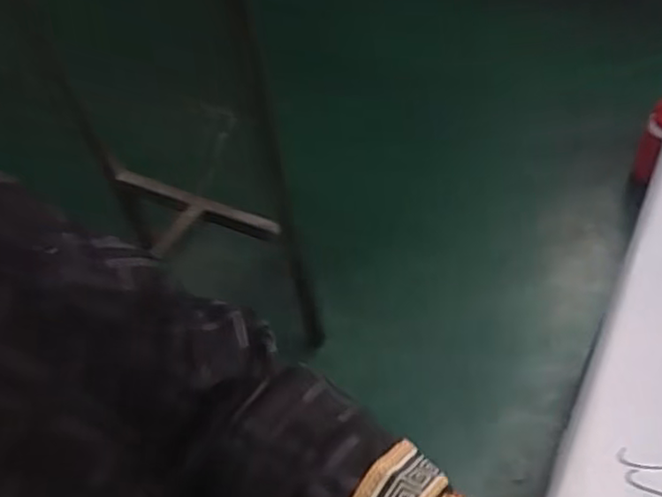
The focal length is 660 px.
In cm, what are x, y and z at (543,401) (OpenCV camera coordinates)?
(47.9, 34.7, 140.4)

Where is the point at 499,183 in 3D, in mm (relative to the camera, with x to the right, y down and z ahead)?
(480, -183, 1839)

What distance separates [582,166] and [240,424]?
1.722m

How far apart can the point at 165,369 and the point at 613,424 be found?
0.310 meters

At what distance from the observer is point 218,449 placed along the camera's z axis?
0.342 metres

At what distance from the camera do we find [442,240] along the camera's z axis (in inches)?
68.95

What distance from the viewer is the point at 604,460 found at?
1.390 ft

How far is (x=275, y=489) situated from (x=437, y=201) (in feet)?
5.153

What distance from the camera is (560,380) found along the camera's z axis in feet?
4.626

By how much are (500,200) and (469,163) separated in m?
0.150

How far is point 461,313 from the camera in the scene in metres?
1.646

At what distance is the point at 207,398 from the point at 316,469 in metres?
0.063

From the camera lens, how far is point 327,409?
0.344 m

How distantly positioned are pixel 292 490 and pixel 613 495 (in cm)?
22.9

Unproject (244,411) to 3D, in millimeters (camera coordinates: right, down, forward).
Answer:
(-42, 84, 343)

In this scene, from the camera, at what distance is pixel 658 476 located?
16.27 inches

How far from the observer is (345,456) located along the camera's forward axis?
0.329m

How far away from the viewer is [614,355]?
1.600 ft
